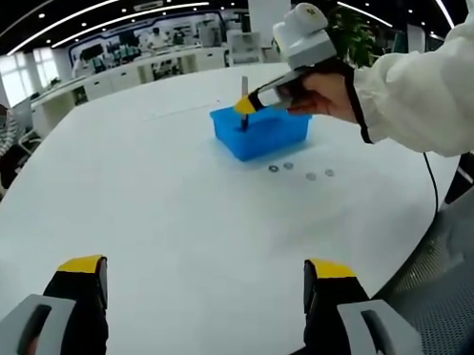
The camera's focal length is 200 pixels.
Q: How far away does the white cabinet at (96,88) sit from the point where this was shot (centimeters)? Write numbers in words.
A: Two hundred twenty-six centimetres
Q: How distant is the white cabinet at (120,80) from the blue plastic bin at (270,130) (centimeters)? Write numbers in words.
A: Two hundred fifty-five centimetres
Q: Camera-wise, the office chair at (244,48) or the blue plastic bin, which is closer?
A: The blue plastic bin
